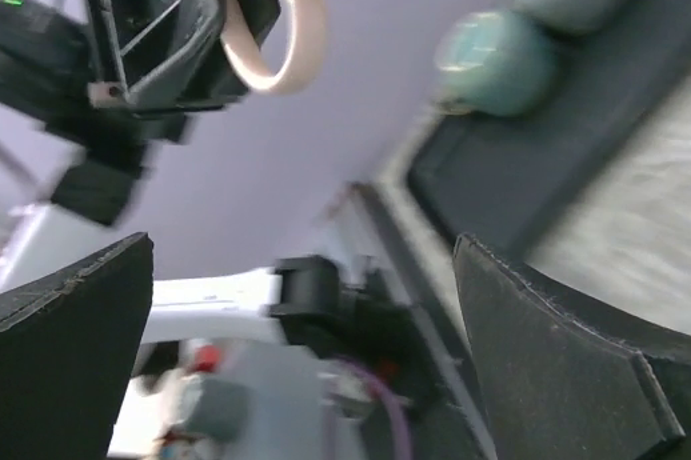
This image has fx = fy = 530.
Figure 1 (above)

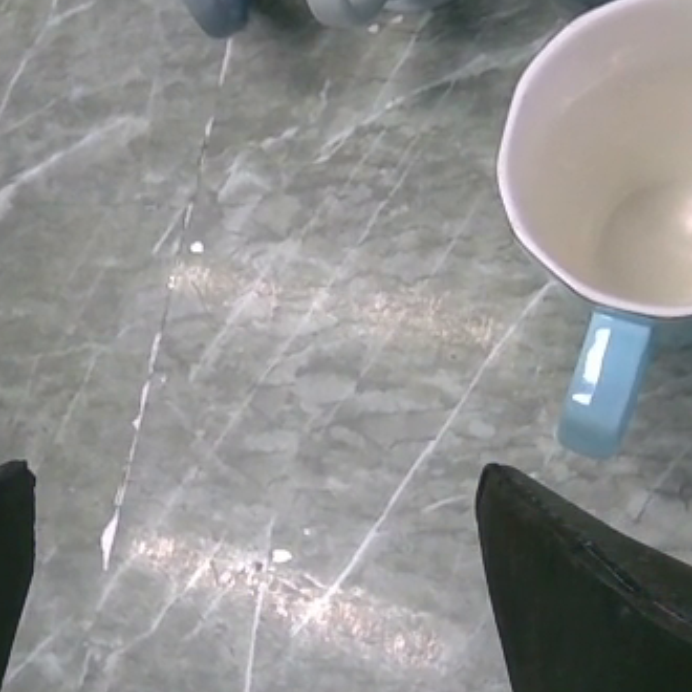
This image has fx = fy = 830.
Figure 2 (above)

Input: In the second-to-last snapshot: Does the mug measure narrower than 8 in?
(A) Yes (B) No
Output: A
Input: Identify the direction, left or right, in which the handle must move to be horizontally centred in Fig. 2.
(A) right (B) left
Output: B
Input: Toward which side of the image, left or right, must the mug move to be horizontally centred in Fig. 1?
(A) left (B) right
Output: A
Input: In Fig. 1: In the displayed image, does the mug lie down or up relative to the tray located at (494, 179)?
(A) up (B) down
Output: A
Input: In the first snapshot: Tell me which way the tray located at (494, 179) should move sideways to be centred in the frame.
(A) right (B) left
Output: B
